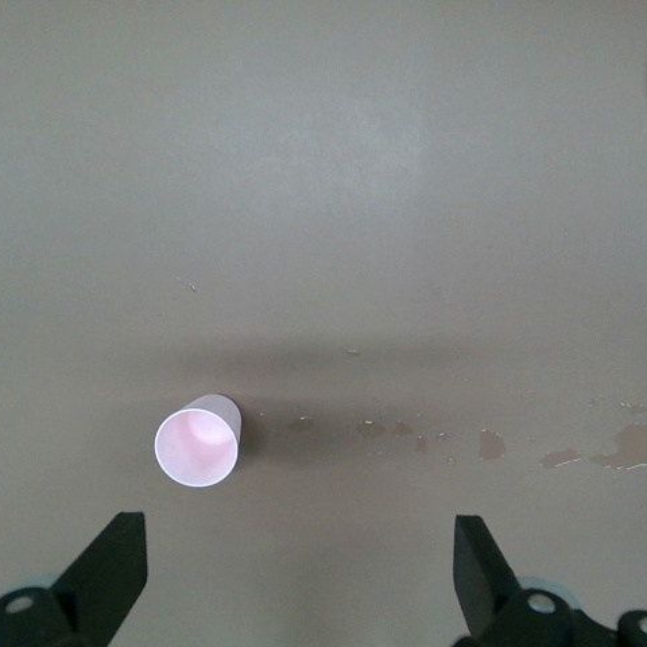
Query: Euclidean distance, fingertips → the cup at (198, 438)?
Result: 42.3 centimetres
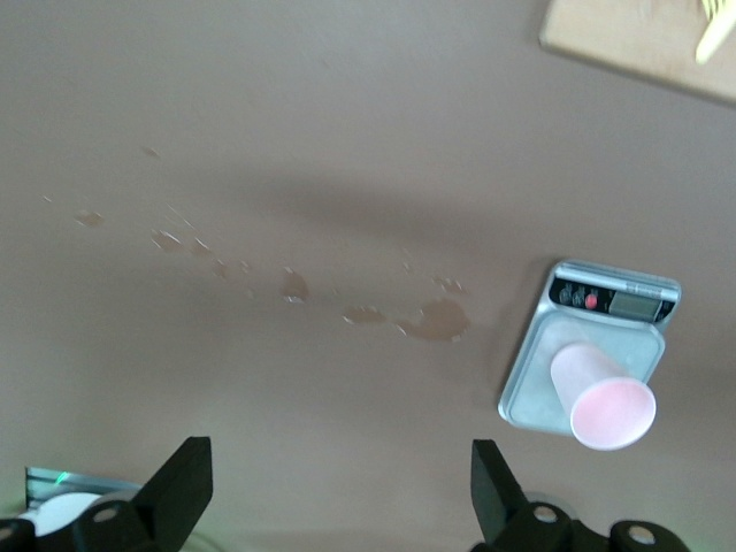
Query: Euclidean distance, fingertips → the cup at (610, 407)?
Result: 32.6 centimetres
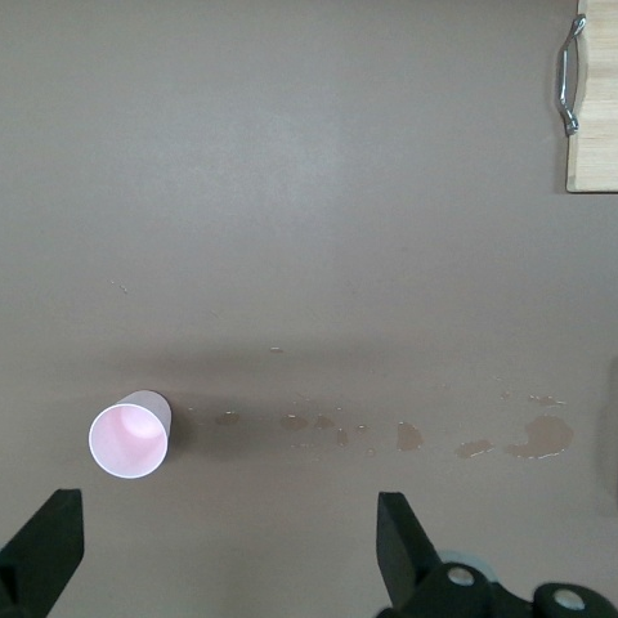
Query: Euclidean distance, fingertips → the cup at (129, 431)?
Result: 42.8 centimetres
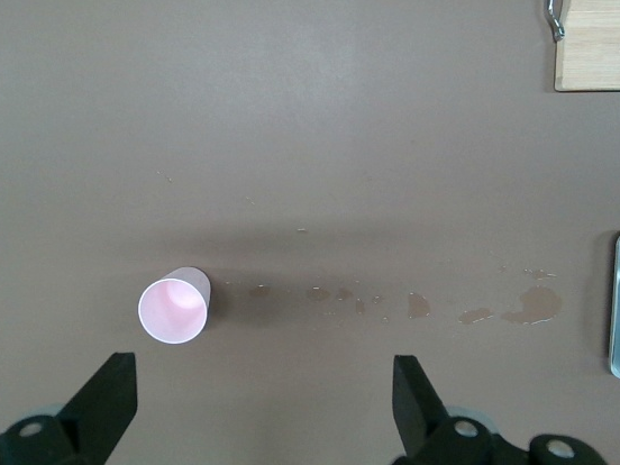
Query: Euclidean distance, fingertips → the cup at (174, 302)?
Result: 43.1 centimetres
